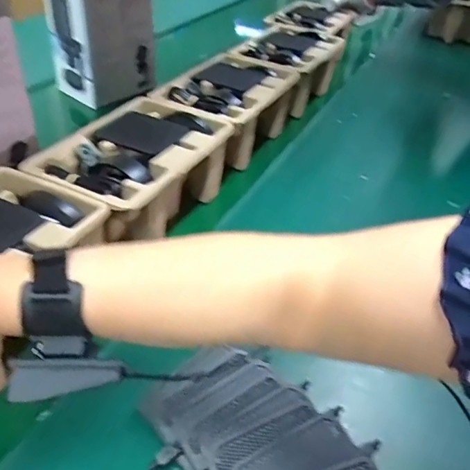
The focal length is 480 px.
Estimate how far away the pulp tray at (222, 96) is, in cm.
76.9
